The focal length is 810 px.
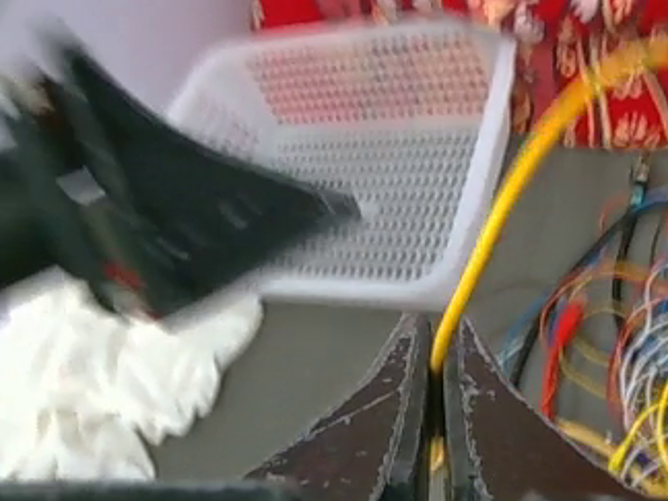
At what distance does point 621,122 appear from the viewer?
2.055ft

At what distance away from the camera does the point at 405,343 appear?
12.4cm

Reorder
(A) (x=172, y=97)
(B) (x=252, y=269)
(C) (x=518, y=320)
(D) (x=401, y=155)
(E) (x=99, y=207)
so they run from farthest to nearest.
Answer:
1. (A) (x=172, y=97)
2. (D) (x=401, y=155)
3. (C) (x=518, y=320)
4. (B) (x=252, y=269)
5. (E) (x=99, y=207)

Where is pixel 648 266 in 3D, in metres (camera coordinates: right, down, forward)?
(0.237, 0.013, 0.585)

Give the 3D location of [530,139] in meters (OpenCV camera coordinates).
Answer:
(0.176, -0.100, 0.705)

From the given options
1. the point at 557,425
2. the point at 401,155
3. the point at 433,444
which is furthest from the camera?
the point at 401,155

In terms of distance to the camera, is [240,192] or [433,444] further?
[240,192]

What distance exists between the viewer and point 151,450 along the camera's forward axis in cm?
74.4

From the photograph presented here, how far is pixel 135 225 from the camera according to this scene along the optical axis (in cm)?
28.1

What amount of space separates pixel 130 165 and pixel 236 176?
0.038 meters

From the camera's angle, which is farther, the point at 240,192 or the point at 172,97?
the point at 172,97

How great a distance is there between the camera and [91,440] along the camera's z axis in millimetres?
755

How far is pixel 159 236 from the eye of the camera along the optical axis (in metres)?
0.286

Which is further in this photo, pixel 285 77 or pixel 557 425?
pixel 285 77

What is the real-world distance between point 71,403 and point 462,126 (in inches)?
17.14

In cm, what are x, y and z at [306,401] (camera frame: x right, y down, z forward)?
(-2.1, 12.4, 68.7)

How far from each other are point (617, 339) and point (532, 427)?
20.11 inches

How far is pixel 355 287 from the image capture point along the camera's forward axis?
0.583 m

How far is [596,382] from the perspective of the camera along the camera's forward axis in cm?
56.1

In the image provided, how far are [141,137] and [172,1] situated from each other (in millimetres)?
619

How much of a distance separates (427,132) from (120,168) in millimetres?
519

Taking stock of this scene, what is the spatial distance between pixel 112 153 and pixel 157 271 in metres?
0.042

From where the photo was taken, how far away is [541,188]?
0.675 meters
